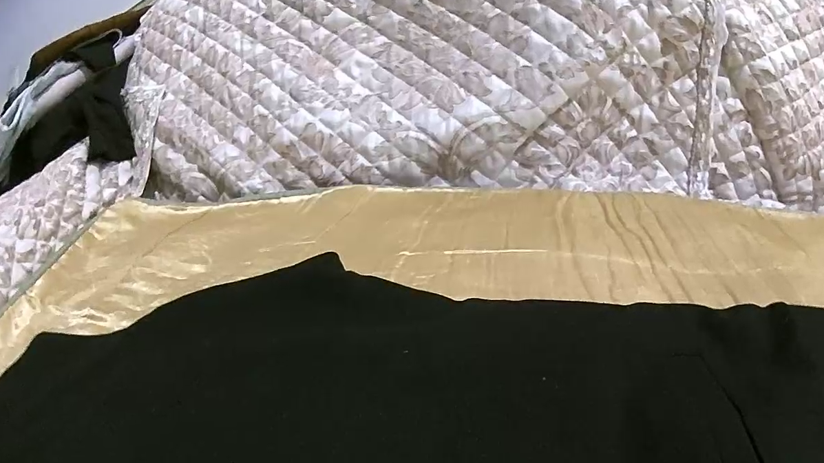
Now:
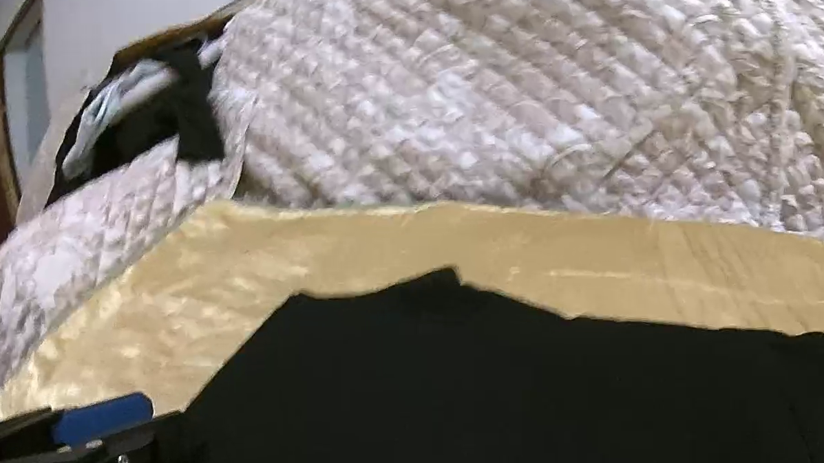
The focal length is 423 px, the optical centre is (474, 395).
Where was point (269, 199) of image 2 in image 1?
[178, 195]
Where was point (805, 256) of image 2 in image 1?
[735, 224]
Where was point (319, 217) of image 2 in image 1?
[222, 210]
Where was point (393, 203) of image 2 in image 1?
[297, 191]
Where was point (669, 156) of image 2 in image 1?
[587, 126]
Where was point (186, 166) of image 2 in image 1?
[96, 167]
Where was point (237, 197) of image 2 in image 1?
[147, 196]
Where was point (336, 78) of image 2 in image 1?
[243, 64]
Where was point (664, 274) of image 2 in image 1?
[573, 247]
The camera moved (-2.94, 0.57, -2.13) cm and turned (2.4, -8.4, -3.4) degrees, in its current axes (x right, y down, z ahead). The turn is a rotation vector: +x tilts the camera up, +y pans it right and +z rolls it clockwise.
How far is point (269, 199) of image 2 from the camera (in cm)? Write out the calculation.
Same point in image 1: (178, 195)
Lens distortion: too large to triangulate
Depth ≈ 53.7 cm
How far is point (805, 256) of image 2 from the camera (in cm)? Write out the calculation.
Same point in image 1: (735, 224)
Lens distortion: too large to triangulate
Depth ≈ 29.9 cm
